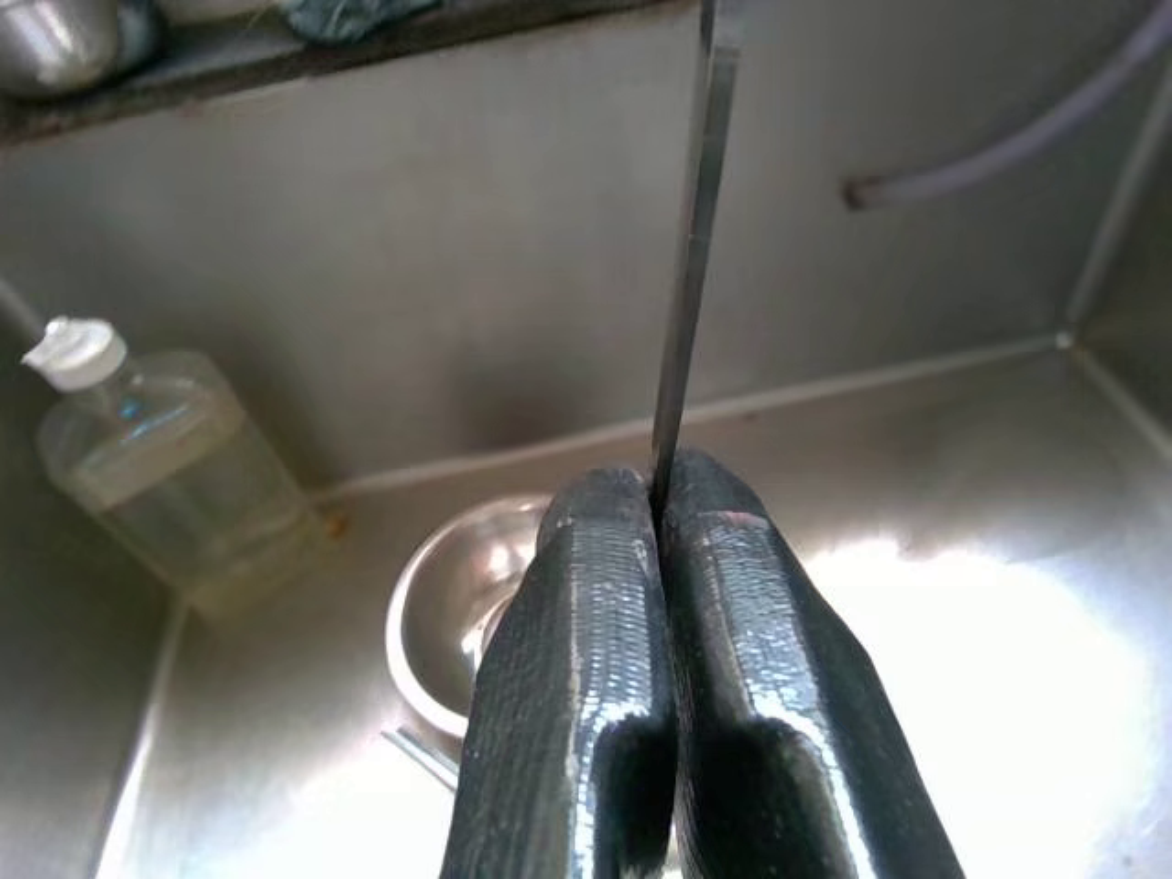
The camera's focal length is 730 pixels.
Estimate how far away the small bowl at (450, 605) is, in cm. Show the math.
Physical span ≈ 9.9 cm
Edge pixels: (412, 706), (491, 501)
Span in the image = √((491 − 412)² + (706 − 501)²) = 220 px
Distance = focal length × physical span ÷ span in the image = 730 × 9.9 ÷ 220 = 32.9 cm
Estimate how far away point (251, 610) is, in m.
0.377
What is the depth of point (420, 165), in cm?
29.8
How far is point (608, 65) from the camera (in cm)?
28.0
